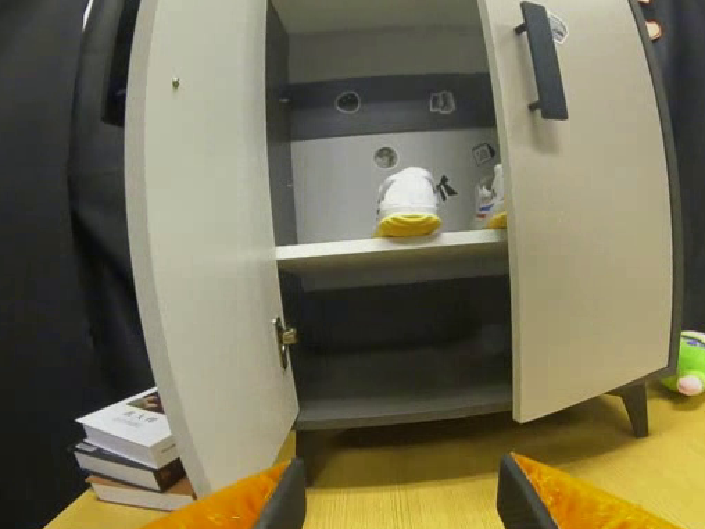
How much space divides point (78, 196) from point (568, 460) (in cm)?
105.8

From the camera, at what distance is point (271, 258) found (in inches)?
18.99

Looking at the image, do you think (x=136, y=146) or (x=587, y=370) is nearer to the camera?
(x=136, y=146)

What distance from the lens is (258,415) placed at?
375 millimetres

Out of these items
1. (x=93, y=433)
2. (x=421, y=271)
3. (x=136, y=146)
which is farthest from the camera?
(x=421, y=271)

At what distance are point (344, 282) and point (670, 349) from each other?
52.6cm

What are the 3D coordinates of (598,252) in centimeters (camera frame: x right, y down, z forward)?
(23.2, -1.4, 37.5)

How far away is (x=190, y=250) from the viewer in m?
0.284

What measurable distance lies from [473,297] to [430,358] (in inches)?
6.41

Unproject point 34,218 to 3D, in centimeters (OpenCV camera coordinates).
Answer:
(-67.3, -10.8, 75.2)

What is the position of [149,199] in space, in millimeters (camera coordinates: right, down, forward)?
(-116, -41, 231)

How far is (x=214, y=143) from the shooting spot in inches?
13.23

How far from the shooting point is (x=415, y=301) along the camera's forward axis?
76.6 centimetres

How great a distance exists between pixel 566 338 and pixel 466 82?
55.2 centimetres

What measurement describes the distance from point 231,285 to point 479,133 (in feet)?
1.816

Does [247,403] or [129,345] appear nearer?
[247,403]

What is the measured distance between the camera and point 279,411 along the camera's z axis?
1.443ft

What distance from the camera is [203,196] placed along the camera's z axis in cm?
31.2

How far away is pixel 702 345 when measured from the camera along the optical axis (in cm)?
50.4

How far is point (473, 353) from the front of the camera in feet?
2.203

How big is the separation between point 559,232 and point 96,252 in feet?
2.929

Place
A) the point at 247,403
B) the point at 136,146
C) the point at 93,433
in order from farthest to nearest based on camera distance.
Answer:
the point at 93,433, the point at 247,403, the point at 136,146

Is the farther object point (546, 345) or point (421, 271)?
point (421, 271)
